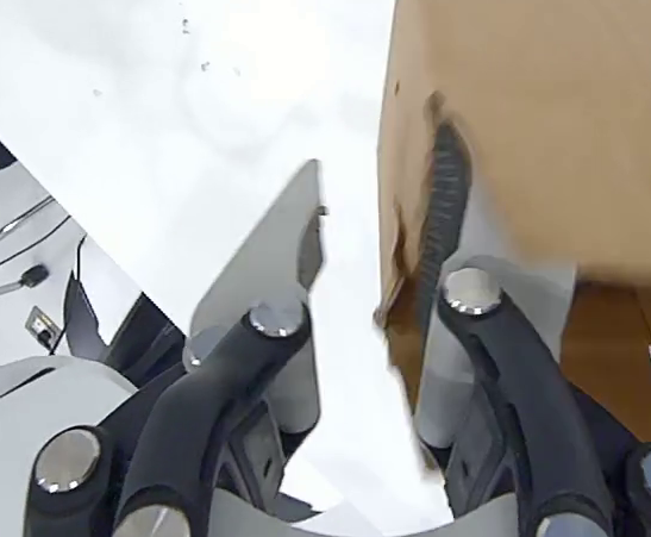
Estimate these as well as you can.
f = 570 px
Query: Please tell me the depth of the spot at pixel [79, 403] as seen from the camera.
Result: 45.9 cm
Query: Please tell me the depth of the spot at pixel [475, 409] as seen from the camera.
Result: 8.6 cm
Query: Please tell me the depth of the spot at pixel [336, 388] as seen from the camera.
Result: 33.1 cm
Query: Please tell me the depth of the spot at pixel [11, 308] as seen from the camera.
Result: 156.0 cm
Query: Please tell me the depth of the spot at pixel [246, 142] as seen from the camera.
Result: 27.8 cm
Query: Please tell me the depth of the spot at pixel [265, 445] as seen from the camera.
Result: 9.1 cm
